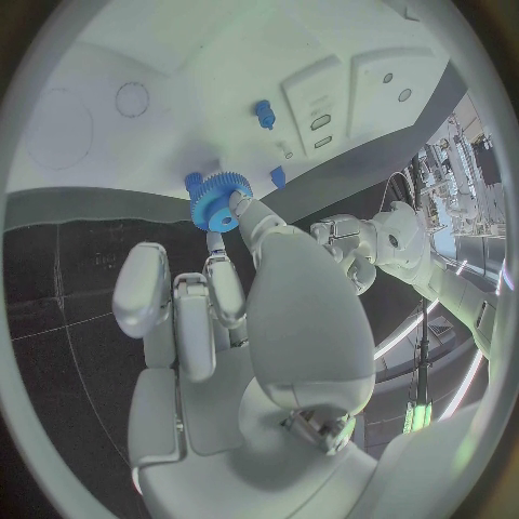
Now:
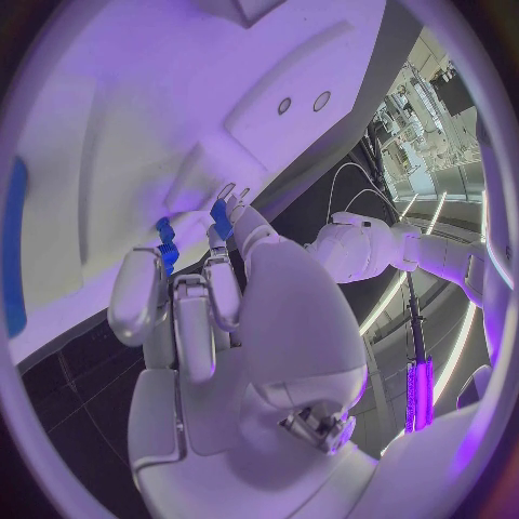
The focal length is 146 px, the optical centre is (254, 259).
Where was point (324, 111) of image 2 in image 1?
[402, 107]
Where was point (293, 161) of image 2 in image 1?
[360, 146]
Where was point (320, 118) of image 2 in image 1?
[396, 112]
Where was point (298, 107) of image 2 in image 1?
[391, 88]
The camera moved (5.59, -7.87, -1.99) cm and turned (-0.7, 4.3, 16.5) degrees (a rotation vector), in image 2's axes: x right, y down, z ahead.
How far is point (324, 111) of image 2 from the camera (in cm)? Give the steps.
In image 1: (402, 107)
Lens distortion: too large to triangulate
Depth ~ 12.4 cm
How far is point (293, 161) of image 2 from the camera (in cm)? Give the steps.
In image 1: (360, 146)
Lens distortion: too large to triangulate
Depth ~ 22.0 cm
